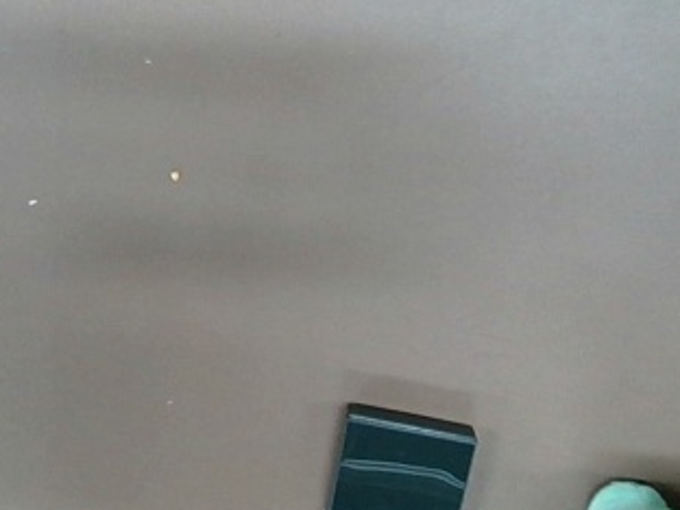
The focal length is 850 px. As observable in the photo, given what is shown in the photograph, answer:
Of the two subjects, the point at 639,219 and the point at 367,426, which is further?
the point at 367,426

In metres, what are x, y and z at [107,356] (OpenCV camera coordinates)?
(-0.133, 0.058, 0.478)

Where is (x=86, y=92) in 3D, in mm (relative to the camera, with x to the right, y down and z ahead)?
(-135, -86, 437)

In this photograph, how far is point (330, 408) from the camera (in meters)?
0.48

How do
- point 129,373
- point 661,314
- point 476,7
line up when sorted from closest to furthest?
1. point 476,7
2. point 661,314
3. point 129,373

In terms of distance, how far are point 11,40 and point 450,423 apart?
0.31m

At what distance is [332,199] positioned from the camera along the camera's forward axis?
444 millimetres

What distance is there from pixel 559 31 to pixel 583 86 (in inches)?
1.15

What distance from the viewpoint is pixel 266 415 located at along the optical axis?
48.1 cm

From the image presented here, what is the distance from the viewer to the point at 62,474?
19.72 inches

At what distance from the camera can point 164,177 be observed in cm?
44.7

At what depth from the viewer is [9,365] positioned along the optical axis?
0.48 metres

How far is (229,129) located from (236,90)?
0.068ft

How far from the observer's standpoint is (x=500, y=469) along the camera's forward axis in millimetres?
480

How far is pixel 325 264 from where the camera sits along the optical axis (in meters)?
0.45

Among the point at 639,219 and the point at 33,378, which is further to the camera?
the point at 33,378

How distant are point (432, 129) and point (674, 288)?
5.88 inches

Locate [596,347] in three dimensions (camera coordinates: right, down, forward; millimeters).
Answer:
(135, 49, 456)

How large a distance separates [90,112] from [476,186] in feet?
0.68

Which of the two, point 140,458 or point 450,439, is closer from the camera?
point 450,439

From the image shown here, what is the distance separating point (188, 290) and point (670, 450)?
275 millimetres

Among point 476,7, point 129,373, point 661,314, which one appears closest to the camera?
point 476,7

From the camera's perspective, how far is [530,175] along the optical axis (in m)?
0.43
